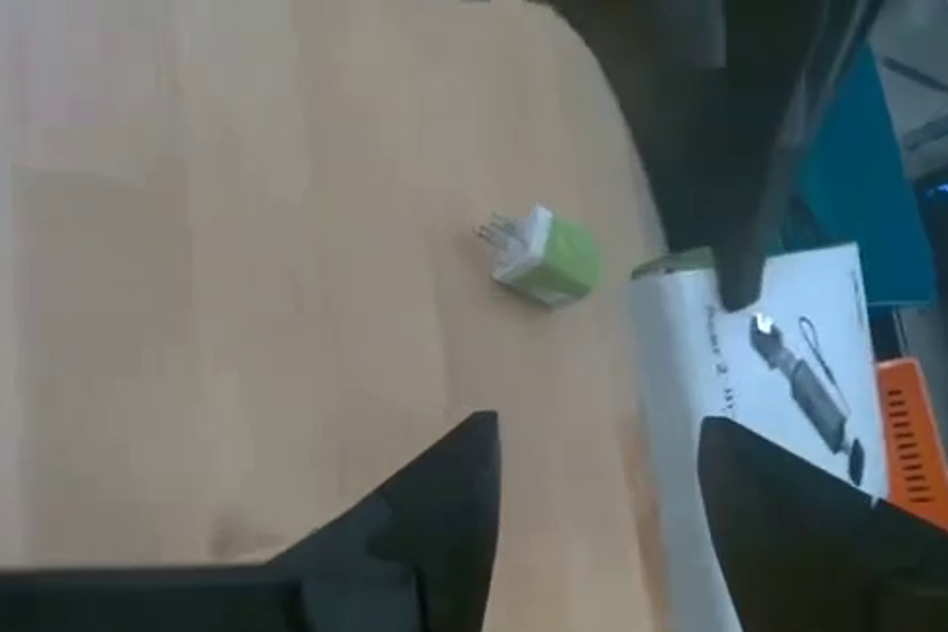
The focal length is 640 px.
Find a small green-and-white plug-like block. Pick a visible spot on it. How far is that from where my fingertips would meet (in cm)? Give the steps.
Where the fingertips would meet: pixel (599, 456), depth ≈ 10.9 cm
Small green-and-white plug-like block: pixel (548, 256), depth ≈ 27.9 cm
Forward = object depth − fingertip depth = 27.9 − 10.9 = 17.0 cm
Right of the fingertips ≈ -0.6 cm
Down from the fingertips ≈ -5.8 cm
Straight-line distance = √(forward² + right² + down²) = √(17.0² + (-0.6)² + (-5.8)²) = 18.0 cm
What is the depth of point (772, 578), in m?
0.080
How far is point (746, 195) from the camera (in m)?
0.127
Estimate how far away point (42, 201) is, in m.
0.201
